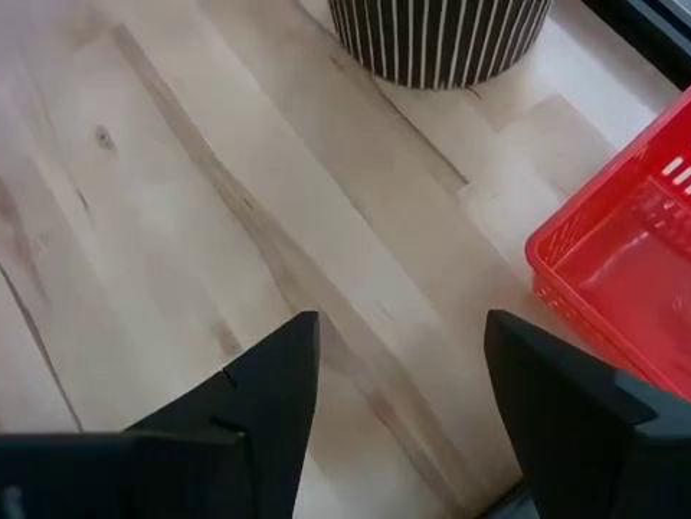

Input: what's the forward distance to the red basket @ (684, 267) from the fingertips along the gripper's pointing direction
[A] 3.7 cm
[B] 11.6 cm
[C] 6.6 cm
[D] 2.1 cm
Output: B
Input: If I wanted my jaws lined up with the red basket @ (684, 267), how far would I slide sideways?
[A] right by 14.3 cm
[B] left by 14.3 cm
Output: A
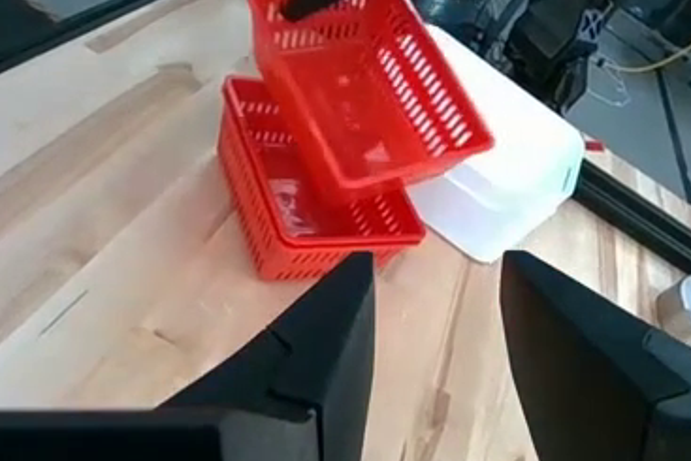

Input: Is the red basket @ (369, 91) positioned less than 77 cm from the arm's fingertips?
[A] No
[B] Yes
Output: B
